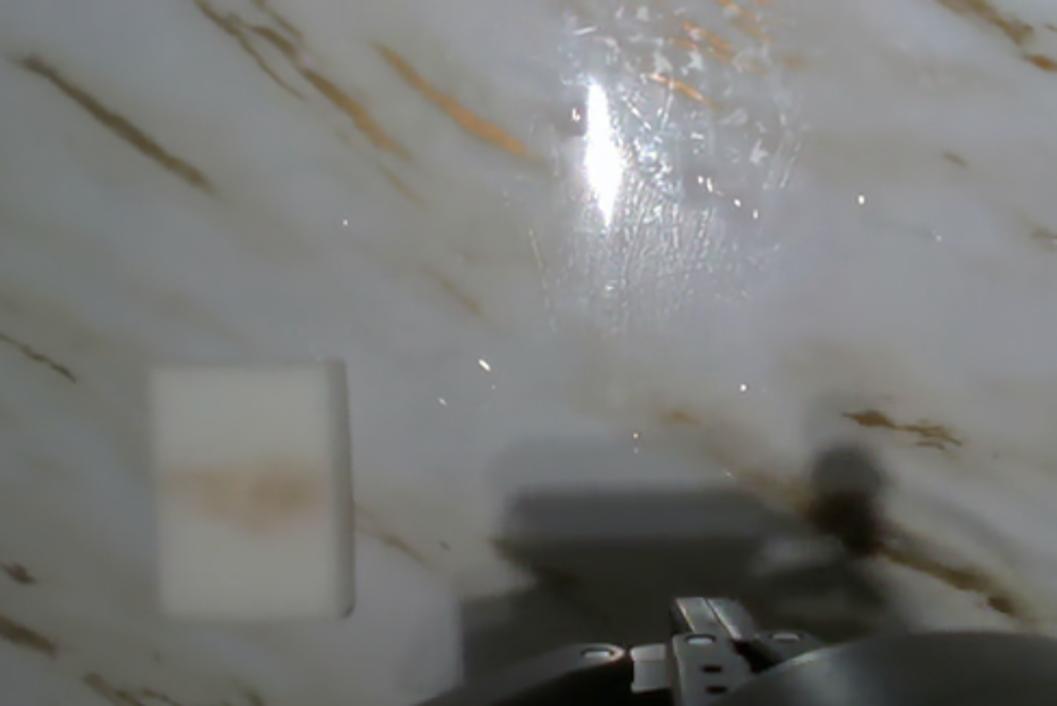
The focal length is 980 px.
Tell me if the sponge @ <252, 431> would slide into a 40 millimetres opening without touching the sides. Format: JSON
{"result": false}
